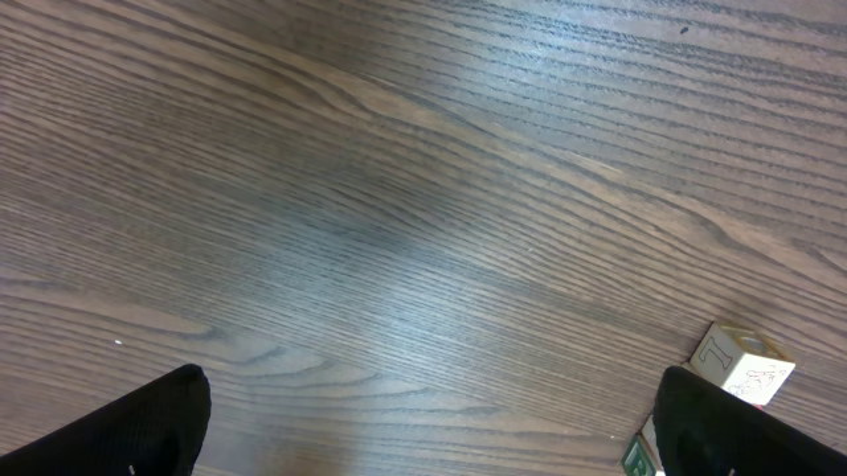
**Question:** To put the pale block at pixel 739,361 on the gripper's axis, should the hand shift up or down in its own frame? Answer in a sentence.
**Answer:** Shift down.

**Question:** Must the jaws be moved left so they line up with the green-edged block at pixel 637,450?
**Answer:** no

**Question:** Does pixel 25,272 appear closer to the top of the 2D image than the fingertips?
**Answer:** Yes.

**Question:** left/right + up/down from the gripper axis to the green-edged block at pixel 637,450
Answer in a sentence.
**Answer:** Move 0.14 m right and 0.18 m down.

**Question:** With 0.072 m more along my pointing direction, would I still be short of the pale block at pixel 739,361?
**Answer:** yes

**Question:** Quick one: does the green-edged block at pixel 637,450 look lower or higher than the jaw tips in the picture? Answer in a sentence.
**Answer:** The green-edged block at pixel 637,450 is lower in the picture.

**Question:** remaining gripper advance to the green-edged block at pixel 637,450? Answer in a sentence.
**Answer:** That'd be 0.12 m.

